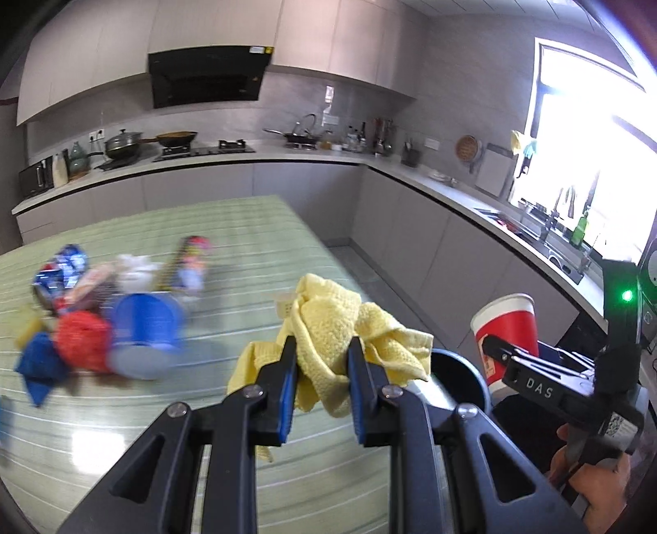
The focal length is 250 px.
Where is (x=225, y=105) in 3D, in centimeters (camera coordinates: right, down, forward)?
(-75.0, -137.1, 150.9)

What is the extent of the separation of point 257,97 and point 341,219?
1.229m

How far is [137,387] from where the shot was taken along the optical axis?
174 millimetres

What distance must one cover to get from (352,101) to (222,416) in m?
2.473

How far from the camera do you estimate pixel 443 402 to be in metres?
0.209

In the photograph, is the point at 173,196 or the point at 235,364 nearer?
the point at 235,364

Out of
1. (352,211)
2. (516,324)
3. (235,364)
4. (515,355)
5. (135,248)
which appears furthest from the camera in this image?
(352,211)

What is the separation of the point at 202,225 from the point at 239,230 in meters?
0.081

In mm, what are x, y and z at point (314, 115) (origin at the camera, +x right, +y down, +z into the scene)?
(-58, -1340, 1725)

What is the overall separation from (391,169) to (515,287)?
111.6cm

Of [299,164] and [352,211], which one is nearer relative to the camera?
[299,164]

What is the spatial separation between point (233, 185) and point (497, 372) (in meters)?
1.644

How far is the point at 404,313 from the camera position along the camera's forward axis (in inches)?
61.98

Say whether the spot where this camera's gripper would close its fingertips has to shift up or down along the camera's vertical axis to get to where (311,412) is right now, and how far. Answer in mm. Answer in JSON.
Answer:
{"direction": "down", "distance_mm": 77}

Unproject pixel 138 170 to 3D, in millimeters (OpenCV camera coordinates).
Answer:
(-1126, -679, 1131)

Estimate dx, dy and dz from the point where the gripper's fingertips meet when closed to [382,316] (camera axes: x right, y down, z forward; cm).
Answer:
(3.3, -1.6, 0.0)

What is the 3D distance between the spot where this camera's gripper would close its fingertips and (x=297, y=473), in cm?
11.3

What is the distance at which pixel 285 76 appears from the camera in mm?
1528

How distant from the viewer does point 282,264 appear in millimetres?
368

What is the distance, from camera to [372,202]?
1.777 metres

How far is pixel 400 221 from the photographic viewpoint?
1551 mm

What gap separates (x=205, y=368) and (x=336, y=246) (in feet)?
6.507

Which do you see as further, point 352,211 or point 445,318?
point 352,211

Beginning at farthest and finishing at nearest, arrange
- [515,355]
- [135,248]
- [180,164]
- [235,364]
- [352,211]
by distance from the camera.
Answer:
1. [352,211]
2. [180,164]
3. [135,248]
4. [235,364]
5. [515,355]

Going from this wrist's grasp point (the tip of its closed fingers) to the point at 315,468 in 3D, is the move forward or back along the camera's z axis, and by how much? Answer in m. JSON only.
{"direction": "forward", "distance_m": 0.021}

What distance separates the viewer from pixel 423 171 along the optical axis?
1822 millimetres

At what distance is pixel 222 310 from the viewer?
27.5 cm
